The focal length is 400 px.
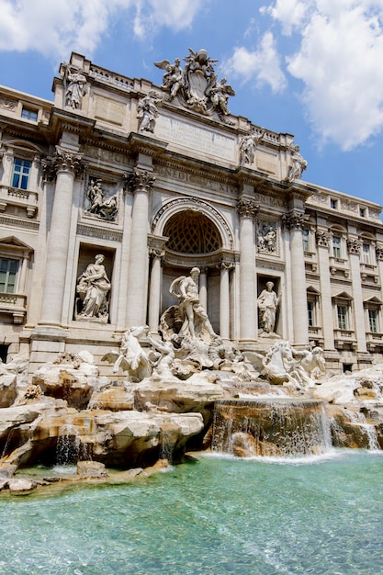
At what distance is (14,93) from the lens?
55.6 ft

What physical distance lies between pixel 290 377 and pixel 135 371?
621 cm

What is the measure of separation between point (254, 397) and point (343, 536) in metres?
7.34

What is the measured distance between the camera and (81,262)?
1673 cm

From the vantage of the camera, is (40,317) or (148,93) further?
(148,93)

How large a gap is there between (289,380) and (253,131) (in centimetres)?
1396

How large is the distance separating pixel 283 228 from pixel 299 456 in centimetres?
1380

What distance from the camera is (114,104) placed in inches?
723

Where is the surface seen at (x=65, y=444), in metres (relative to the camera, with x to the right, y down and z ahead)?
(-2.61, 3.25, 8.38)

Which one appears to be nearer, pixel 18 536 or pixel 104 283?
pixel 18 536

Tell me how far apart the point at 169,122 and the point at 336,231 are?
1197 centimetres

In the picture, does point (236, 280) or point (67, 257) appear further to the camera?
point (236, 280)

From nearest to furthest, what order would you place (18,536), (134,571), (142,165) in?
1. (134,571)
2. (18,536)
3. (142,165)

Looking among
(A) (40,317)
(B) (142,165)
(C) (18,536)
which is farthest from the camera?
(B) (142,165)

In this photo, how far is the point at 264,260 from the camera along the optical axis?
2033cm

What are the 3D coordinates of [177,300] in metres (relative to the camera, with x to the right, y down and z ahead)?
(-0.67, 0.64, 19.47)

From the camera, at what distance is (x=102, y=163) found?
1730cm

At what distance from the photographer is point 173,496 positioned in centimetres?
664

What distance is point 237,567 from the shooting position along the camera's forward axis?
439 cm

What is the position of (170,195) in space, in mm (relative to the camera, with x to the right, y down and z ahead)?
(-978, -4273, 18656)

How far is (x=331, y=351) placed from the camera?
71.2ft

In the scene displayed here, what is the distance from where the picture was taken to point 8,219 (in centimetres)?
1555

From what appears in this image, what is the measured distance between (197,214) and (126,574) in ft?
54.1
